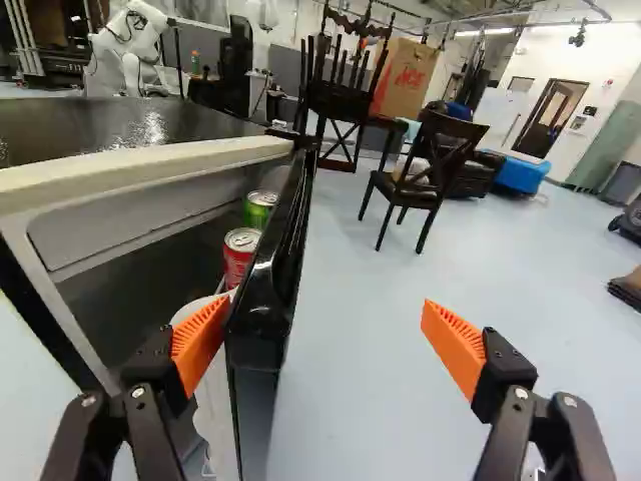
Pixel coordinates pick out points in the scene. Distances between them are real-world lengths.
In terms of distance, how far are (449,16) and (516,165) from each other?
225.78 inches

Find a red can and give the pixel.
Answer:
(241,251)

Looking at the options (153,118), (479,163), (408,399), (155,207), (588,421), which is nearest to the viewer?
(588,421)

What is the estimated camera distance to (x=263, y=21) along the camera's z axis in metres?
1.575

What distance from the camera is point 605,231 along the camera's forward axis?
3.338m

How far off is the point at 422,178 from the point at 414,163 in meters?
0.116

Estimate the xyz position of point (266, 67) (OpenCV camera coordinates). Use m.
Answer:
(-0.462, -1.328, 1.732)

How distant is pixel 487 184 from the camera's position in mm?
2902

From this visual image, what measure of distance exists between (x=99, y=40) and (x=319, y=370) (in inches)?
100.18

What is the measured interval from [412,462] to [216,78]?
10.161 feet

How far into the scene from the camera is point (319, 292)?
1.256m

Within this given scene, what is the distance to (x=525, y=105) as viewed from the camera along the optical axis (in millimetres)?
5667

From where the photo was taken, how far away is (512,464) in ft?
0.253

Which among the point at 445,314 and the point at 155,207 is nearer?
the point at 445,314

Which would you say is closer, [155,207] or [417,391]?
[155,207]

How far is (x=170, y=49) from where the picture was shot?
2.130 metres

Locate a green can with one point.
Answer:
(259, 205)

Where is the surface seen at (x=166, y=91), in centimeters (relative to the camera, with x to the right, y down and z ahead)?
(-139.5, -134.8, 201.3)

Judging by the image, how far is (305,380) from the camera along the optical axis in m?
0.863
